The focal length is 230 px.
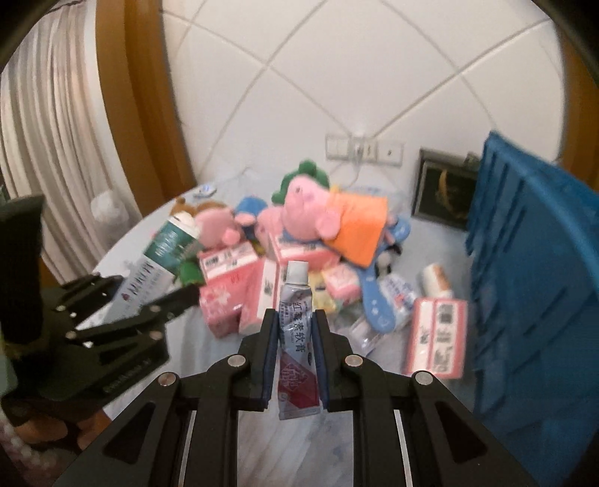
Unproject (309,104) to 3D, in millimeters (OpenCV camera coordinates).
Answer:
(48, -482, 620)

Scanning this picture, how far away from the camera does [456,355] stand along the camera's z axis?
23.4cm

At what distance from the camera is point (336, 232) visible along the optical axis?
349 millimetres

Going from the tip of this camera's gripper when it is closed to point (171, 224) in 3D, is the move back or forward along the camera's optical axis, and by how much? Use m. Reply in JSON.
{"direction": "forward", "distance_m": 0.031}

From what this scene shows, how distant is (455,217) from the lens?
20.02 inches

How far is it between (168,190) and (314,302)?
3.079ft

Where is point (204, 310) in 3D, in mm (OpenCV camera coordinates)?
(-152, 92, 361)

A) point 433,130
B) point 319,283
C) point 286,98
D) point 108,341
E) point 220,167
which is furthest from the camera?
point 220,167

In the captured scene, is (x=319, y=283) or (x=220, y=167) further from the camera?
(x=220, y=167)

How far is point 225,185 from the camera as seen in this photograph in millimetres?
866

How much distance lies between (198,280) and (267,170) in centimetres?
57.2

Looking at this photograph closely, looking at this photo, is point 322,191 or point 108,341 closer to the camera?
point 108,341

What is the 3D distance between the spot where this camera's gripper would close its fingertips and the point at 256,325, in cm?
17.7

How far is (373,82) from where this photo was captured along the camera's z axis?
0.504 m

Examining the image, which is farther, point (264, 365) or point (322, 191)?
point (322, 191)

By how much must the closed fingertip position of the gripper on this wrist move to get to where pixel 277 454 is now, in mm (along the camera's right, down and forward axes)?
(-24, 229, 94)

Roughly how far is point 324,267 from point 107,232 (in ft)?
5.180

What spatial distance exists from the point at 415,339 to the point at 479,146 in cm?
63.8

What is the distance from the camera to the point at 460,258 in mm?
451

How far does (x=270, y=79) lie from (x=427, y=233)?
68.0 centimetres

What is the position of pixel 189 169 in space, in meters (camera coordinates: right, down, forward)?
(-0.480, -0.396, 0.924)

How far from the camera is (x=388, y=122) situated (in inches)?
22.40

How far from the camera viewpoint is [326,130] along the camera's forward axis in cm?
66.1

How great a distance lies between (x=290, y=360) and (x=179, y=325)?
1.222ft

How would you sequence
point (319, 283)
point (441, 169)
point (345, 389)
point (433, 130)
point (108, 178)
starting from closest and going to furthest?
point (345, 389)
point (319, 283)
point (441, 169)
point (433, 130)
point (108, 178)

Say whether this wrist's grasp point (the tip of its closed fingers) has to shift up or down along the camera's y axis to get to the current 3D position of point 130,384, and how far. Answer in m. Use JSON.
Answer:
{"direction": "down", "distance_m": 0.026}

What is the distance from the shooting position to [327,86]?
0.562 m
